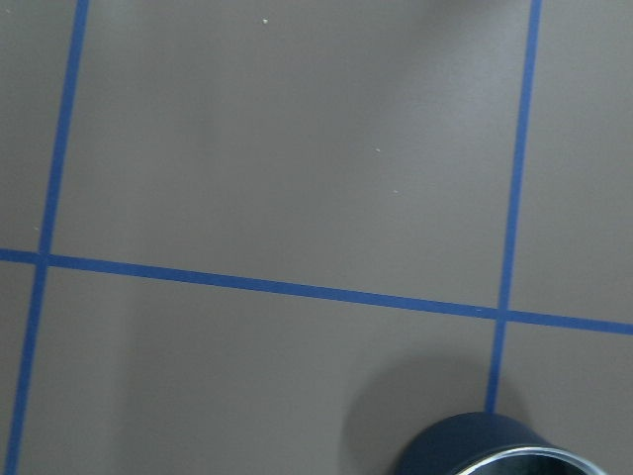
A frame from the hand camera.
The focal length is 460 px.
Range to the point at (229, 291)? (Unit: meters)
0.395
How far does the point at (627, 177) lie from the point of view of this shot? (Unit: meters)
0.427
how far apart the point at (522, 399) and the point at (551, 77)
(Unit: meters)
0.296
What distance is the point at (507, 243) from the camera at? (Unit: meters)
0.417
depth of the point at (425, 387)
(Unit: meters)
0.410
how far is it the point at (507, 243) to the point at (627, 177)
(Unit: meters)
0.132
